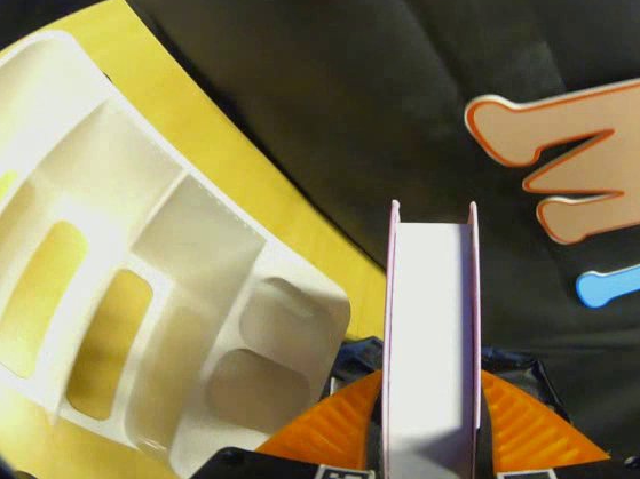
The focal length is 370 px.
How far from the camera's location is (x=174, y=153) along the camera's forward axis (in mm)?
244

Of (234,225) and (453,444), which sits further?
(234,225)

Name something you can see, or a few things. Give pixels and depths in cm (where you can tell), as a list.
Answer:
- pale-covered book (432, 374): 11.1 cm
- white plastic bookshelf (94, 261)

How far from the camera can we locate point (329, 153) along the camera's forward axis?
48.4cm

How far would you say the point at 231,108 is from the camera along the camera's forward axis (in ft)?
1.615

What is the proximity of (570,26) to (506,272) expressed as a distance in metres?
0.477

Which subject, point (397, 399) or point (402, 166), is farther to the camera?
point (402, 166)

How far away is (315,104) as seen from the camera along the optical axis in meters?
0.418

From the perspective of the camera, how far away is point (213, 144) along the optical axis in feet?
1.611

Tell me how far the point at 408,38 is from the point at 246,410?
0.387 m

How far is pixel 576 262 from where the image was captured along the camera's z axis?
491 millimetres

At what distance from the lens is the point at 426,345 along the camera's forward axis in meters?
0.116

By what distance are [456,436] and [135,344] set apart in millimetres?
336

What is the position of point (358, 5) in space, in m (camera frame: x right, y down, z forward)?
(0.018, -0.252, 0.285)

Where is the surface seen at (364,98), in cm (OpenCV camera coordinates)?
(4.2, -17.7, 37.9)

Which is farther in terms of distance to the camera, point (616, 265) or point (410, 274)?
point (616, 265)

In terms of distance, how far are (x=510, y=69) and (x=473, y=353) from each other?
11.76 inches

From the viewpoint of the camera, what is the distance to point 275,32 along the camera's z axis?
1.158 ft
